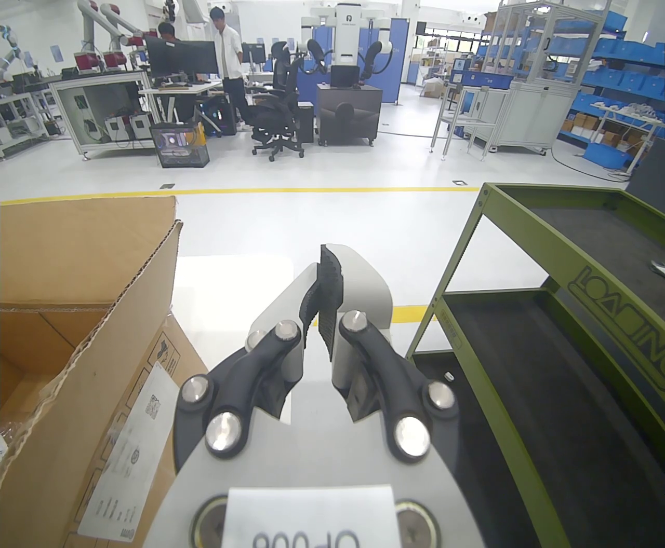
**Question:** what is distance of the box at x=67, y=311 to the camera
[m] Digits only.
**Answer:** 0.279

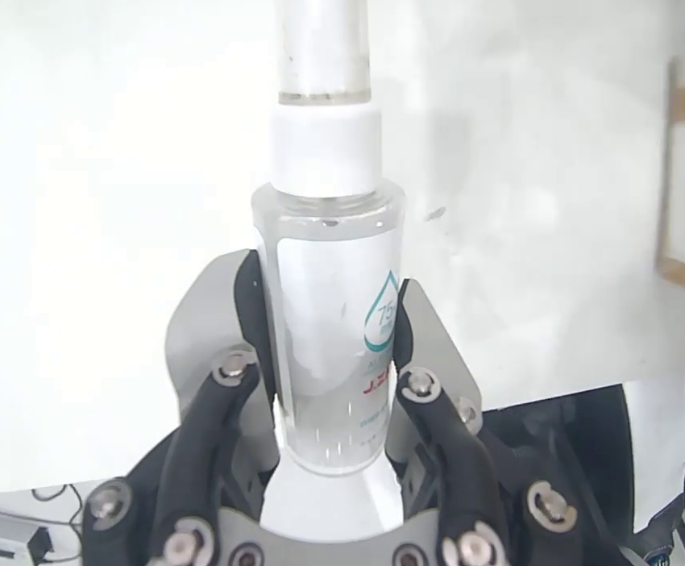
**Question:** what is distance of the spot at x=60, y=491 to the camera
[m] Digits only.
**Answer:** 1.073

